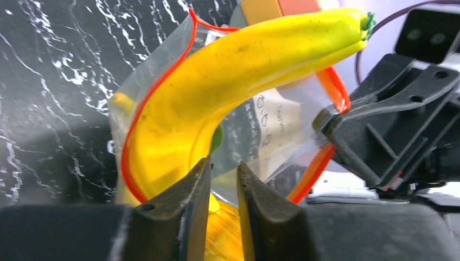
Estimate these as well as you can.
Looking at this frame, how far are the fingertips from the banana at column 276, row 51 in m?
About 0.075 m
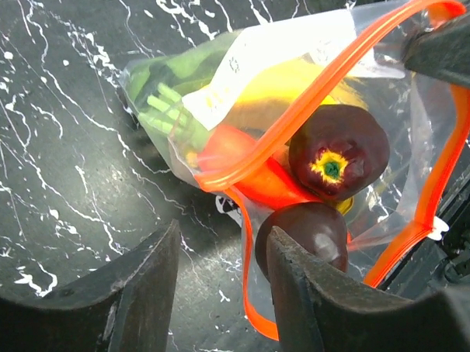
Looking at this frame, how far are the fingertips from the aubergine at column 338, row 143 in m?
About 0.093 m
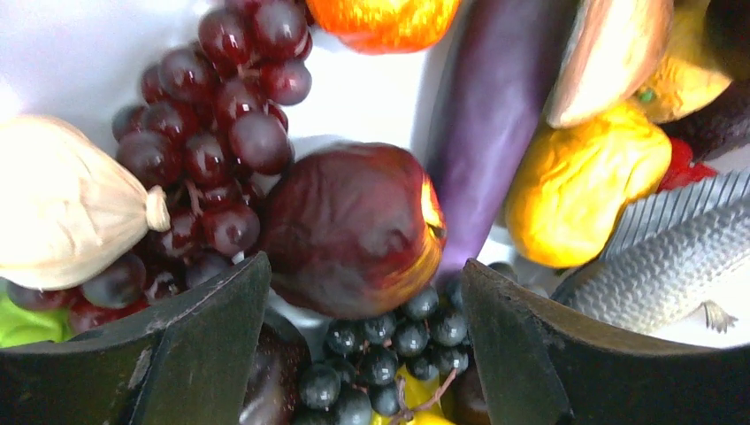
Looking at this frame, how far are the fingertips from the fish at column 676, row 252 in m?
About 0.144 m
